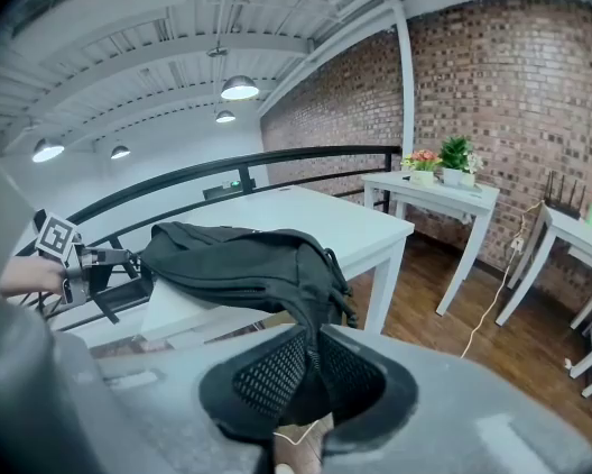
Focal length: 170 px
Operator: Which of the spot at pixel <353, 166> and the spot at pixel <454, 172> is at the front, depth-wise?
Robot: Should be the spot at pixel <454, 172>.
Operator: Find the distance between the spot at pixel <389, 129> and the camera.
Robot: 4.9 ft or so.
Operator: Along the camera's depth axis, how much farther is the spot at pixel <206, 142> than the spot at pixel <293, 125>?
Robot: I'd say 3.9 ft.
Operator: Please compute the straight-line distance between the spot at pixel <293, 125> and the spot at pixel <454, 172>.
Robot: roughly 11.7 ft
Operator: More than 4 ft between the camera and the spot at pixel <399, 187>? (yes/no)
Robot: No.
